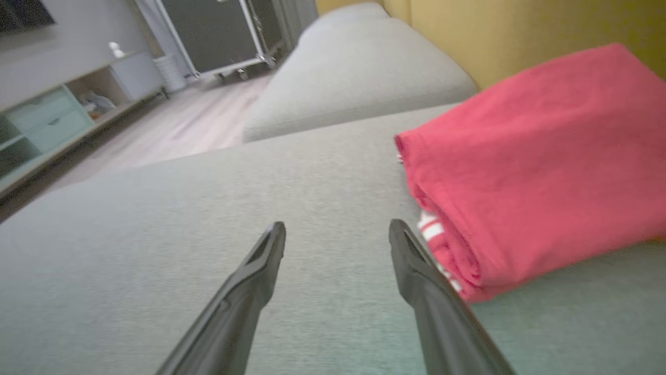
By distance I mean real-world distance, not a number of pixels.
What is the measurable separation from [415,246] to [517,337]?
103 mm

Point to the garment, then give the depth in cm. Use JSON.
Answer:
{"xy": [531, 166], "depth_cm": 16.8}

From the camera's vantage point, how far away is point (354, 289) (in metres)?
0.177

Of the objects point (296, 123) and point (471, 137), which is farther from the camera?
point (296, 123)

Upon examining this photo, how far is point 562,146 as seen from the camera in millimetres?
165

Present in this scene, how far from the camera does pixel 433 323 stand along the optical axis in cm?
7.1

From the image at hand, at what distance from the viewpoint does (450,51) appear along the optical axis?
2.331ft

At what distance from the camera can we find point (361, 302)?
171 mm

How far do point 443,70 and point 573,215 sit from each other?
519 millimetres

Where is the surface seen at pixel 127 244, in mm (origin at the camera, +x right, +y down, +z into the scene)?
(-218, 38, 267)

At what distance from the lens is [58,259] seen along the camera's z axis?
0.921ft

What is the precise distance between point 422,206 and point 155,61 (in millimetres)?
3401

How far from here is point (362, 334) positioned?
0.515 ft

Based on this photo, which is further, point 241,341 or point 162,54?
point 162,54

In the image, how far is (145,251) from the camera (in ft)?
0.826

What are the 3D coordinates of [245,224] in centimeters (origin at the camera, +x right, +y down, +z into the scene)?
(-8.5, 1.5, 24.7)

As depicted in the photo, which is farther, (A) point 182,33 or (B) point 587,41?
(A) point 182,33

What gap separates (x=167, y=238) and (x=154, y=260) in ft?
0.088
